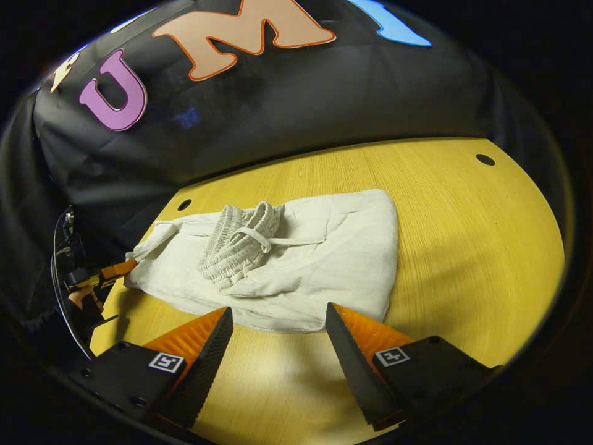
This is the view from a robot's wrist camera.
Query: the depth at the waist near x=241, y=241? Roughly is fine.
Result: The camera is 250 millimetres from the waist near x=241, y=241.
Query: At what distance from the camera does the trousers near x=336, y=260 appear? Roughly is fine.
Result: Close to 214 millimetres.
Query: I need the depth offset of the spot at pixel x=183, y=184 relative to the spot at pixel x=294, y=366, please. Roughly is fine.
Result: It's 455 millimetres deeper.
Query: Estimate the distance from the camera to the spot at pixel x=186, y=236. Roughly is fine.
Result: Maybe 401 millimetres.
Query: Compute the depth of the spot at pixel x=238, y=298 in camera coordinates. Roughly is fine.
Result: Around 251 millimetres.
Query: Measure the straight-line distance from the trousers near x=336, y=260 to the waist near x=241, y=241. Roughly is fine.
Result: The distance is about 124 millimetres.
